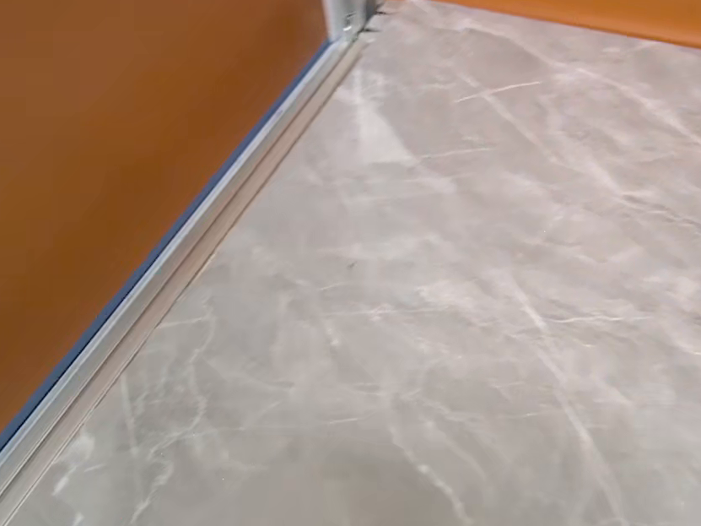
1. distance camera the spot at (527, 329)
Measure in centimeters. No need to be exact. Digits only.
27
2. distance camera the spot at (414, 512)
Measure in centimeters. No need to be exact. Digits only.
22
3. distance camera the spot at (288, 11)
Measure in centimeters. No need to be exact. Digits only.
47
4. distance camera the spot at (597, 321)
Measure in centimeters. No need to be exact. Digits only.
27
